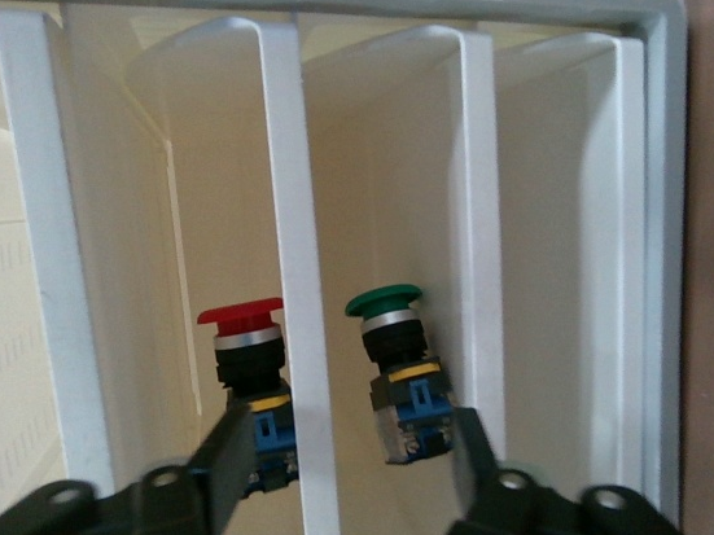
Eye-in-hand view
How much distance separates the camera from the green-capped button @ 389,343? Tell me briefly.

Roughly 23.0 centimeters from the viewpoint.

Quick one: depth of the red-capped button @ 242,351? Tell me briefly.

21.6 centimeters from the camera.

Let me check the distance from the spot at 483,127 to the green-capped button @ 389,343. Tell me briefly.

10.6 centimeters or so.

Which object, the spot at 147,514 or the spot at 172,231, has more distance to the camera? Tell me briefly.

The spot at 172,231 sits farther back.

Is the camera more than 34 centimeters away from the spot at 143,355? (yes/no)

No

depth from camera for the spot at 145,114
Tell me briefly.

I'd estimate 30.0 centimeters.

